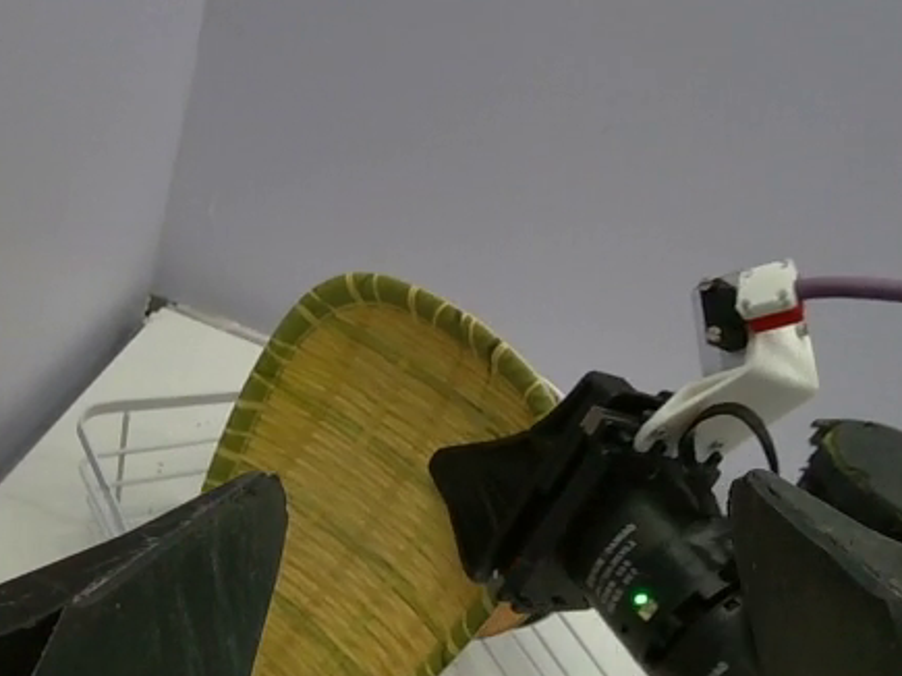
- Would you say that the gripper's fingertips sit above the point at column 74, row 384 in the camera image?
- No.
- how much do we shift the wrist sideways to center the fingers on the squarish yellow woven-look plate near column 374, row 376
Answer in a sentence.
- That's 0.072 meters left.
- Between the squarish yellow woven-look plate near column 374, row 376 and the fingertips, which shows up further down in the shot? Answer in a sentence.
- In the shot, the fingertips appear further down.
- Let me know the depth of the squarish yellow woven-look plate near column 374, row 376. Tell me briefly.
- 0.385 meters or so.
